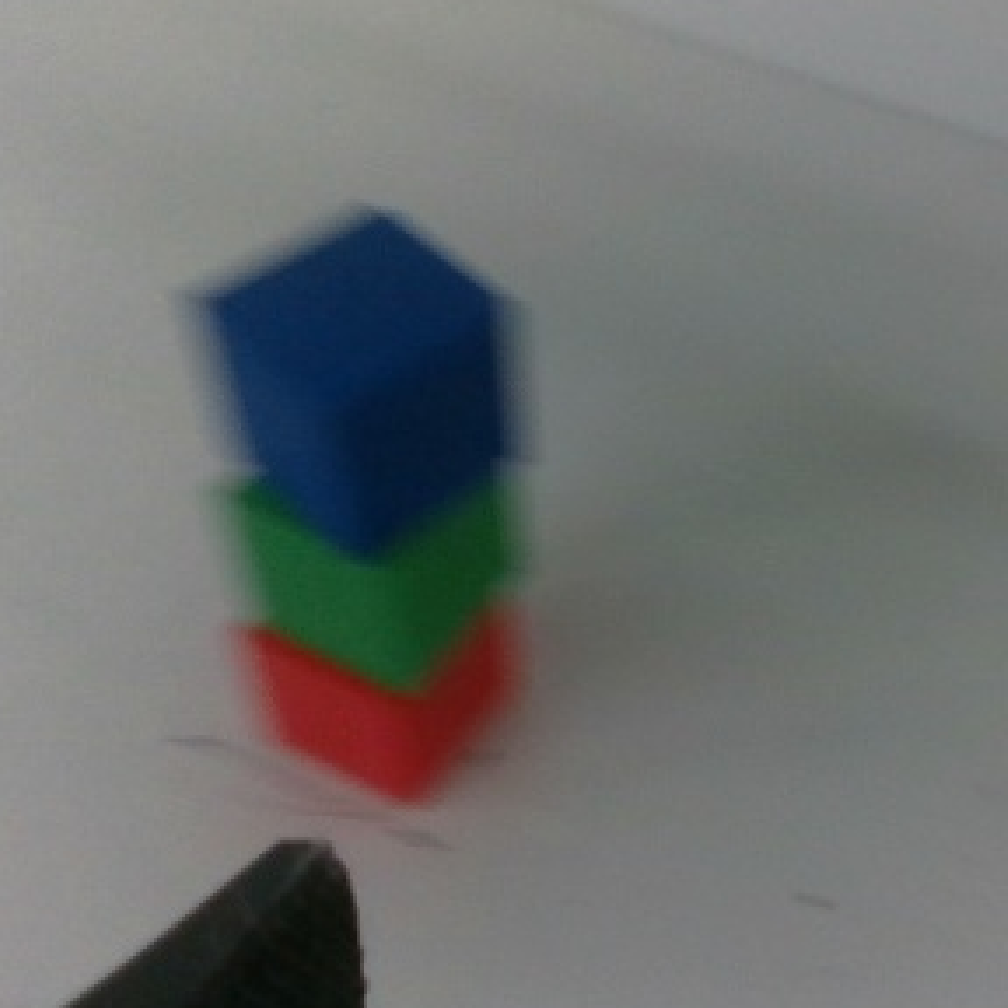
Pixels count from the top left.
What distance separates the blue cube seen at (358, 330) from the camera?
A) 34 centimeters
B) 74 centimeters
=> A) 34 centimeters
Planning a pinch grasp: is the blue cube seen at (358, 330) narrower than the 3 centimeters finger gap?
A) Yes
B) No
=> B) No
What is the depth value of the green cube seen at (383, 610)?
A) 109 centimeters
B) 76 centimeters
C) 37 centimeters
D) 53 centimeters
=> C) 37 centimeters
